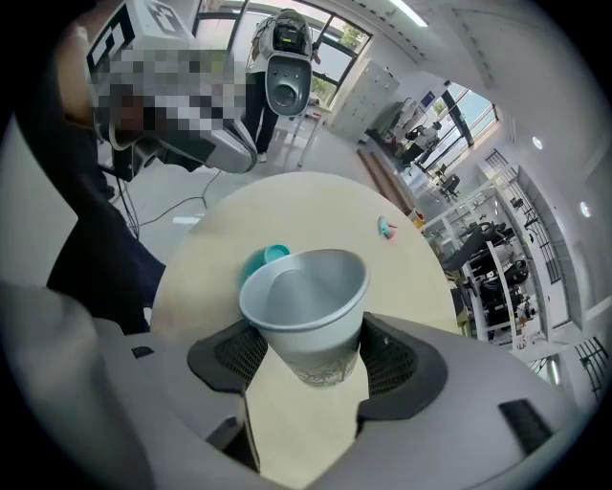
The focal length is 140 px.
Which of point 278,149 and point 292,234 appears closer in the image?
point 292,234

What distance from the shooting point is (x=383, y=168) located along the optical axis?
2626 millimetres

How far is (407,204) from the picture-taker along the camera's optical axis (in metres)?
2.228

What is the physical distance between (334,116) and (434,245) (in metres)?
3.321

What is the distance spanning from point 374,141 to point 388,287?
14.700ft

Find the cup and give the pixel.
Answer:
(307,297)

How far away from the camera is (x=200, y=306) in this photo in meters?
0.176

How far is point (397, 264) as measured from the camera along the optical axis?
0.415 meters

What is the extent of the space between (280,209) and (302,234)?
0.081m

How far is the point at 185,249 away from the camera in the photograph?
20.1cm

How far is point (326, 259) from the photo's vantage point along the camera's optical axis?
0.331 feet

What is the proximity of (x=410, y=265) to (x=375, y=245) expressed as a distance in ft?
0.579

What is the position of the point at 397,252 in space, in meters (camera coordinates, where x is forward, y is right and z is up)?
(0.444, 0.284, -0.026)

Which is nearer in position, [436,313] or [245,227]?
[245,227]

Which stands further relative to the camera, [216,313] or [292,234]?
[292,234]

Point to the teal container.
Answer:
(264, 257)

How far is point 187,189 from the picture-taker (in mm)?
1085

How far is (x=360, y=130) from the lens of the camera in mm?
2973

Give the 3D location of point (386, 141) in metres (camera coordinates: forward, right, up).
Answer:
(3.267, 2.075, 2.886)
